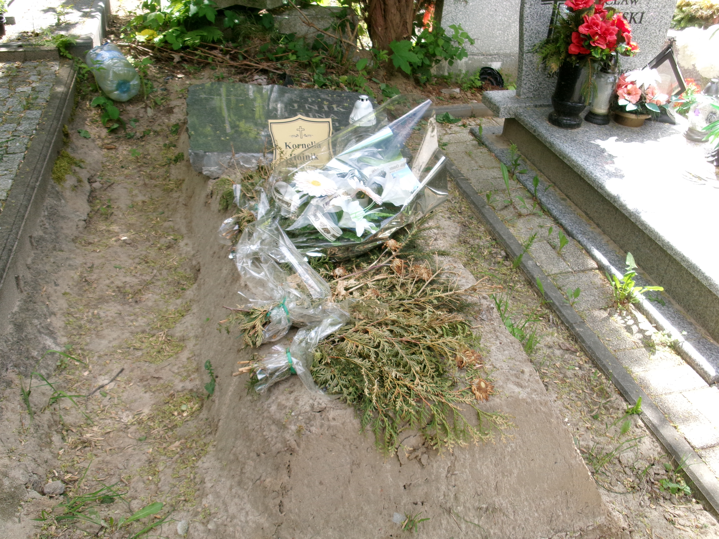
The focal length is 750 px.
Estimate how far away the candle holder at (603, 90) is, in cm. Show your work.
Edge pixels: (613, 55), (598, 124)
Real size ~ 27.5 cm
Size in the image = sqrt((613 - 598)**2 + (124 - 55)**2) = 71 px
Distance from the camera = focal length * real size / size in the image = 750 * 27.5 / 71 = 290.5 cm
